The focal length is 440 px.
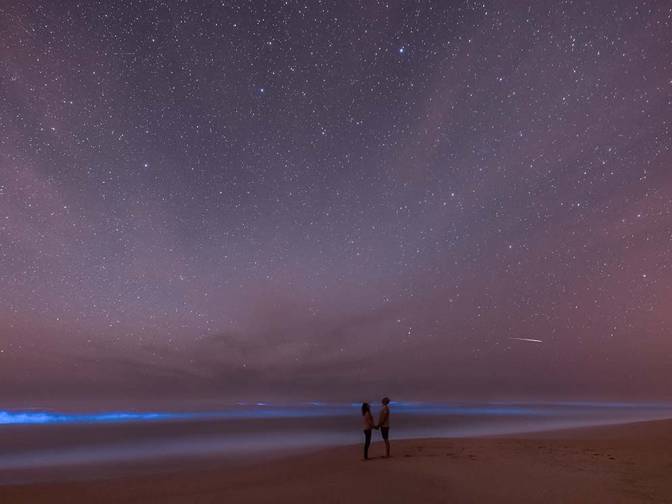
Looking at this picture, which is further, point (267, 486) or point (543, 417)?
point (543, 417)

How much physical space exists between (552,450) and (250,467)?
970 cm

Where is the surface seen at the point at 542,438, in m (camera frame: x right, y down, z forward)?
(9.30, 8.41, 19.03)

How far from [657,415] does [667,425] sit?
20.8m

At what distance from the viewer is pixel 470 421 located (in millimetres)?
39754

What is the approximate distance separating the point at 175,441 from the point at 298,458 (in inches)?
470

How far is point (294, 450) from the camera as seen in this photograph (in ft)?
63.1

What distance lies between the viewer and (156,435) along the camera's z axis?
94.0 feet

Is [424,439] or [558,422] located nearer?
[424,439]

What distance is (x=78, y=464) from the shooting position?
16683mm

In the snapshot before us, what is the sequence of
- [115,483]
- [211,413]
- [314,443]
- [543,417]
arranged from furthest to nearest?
1. [211,413]
2. [543,417]
3. [314,443]
4. [115,483]

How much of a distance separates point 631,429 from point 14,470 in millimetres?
27221

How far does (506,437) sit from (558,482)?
1343 centimetres

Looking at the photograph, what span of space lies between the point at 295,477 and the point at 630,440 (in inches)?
539

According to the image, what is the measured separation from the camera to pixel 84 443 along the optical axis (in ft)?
80.0

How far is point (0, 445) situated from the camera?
77.3 ft

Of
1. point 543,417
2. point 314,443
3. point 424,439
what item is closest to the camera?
point 424,439

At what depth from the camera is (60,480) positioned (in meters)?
12.8

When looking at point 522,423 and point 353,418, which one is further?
point 353,418

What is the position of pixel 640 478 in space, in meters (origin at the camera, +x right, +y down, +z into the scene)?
(6.67, 4.96, 9.13)

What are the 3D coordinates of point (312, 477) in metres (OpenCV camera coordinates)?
(-0.57, 5.64, 10.92)

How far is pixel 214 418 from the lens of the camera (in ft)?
165

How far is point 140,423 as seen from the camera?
43283 millimetres
